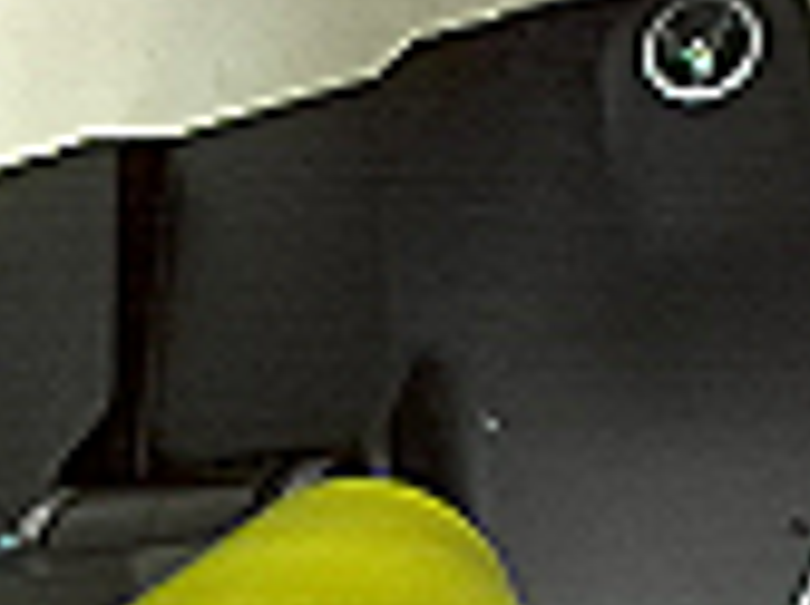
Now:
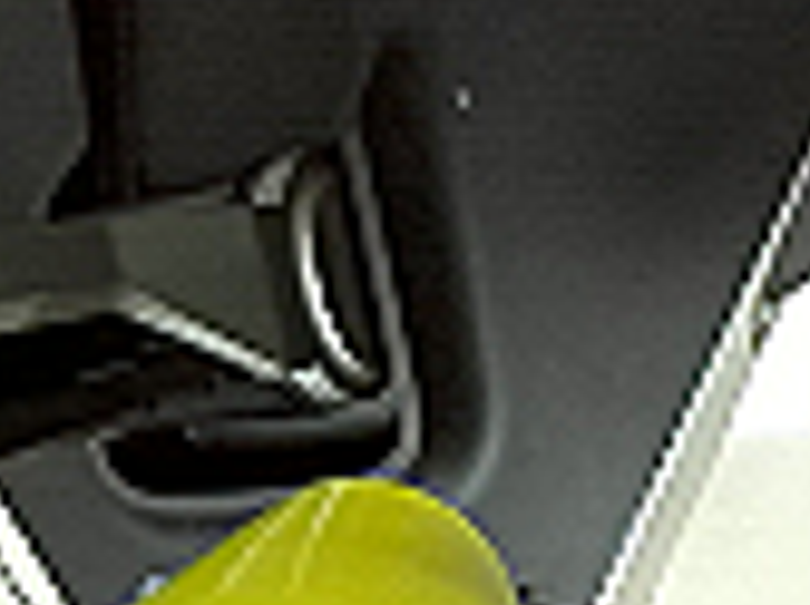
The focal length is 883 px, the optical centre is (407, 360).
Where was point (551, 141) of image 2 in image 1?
[575, 480]
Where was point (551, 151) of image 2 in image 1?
[575, 490]
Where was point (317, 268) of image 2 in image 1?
hidden
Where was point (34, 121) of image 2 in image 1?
[57, 376]
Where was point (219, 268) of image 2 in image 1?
hidden
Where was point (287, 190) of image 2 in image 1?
hidden
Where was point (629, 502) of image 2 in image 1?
out of view
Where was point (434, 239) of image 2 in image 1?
hidden
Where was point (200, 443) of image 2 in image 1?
out of view
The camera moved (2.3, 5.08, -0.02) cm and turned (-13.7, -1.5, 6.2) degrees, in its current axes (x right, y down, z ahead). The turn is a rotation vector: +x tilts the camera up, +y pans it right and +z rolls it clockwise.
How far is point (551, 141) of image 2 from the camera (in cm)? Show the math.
In image 1: (575, 480)
Lens distortion: small
Corrected for the turn = (575, 480) rotated by (13.7, 1.5, -6.2) degrees = (599, 248)
Disparity in y = 248 − 141 = 107 px
Pixels from centre = 248 − 360 = -112 px
Depth = (focal length × move down − pixels from centre × move ahead) / disparity = (883 × 5.08 − (-112) × (-0.02)) / 107 = (4485.64 − 2.24) / 107 = 4483.4 / 107 = 41.9 cm
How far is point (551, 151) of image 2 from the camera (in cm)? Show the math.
In image 1: (575, 490)
Lens distortion: small
Corrected for the turn = (575, 490) rotated by (13.7, 1.5, -6.2) degrees = (600, 258)
Disparity in y = 258 − 151 = 107 px
Pixels from centre = 258 − 360 = -102 px
Depth = (focal length × move down − pixels from centre × move ahead) / disparity = (883 × 5.08 − (-102) × (-0.02)) / 107 = (4485.64 − 2.04) / 107 = 4483.6 / 107 = 41.9 cm
